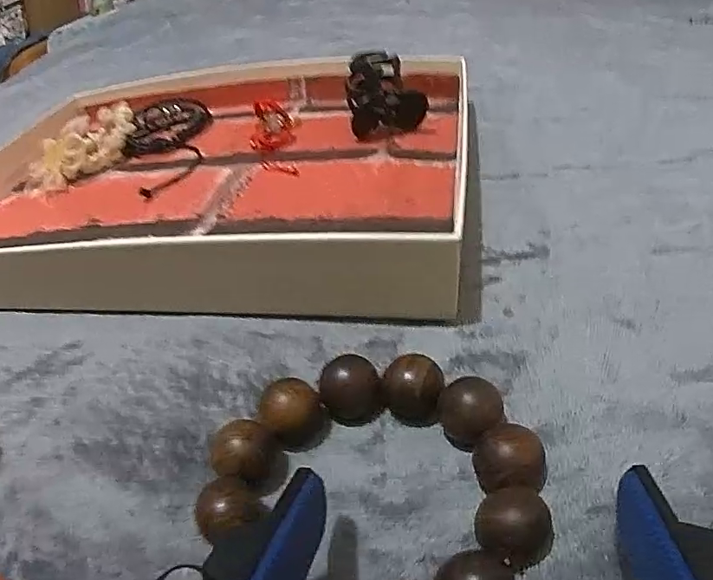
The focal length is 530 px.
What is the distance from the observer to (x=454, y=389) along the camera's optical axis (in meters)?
0.15

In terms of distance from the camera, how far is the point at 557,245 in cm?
21.5

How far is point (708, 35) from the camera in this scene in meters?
0.50

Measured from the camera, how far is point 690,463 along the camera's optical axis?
12.6cm

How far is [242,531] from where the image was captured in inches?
3.60

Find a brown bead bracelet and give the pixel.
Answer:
[380, 503]

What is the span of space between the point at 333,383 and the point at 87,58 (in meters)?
0.82

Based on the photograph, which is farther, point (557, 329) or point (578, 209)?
point (578, 209)

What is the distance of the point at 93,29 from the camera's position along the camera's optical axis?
1.00 metres

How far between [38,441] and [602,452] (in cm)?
18.5

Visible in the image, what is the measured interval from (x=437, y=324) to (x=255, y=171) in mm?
161

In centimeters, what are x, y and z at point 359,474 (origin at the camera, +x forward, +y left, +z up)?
(14.4, 0.0, -5.1)

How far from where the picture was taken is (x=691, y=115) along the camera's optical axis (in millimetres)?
326

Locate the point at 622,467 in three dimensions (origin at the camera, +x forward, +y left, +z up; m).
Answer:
(0.131, -0.073, -0.050)

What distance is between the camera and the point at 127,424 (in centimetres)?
16.3

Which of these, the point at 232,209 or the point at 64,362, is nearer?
the point at 64,362

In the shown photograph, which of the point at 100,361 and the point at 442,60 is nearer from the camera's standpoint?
the point at 100,361

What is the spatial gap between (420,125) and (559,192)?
0.11m
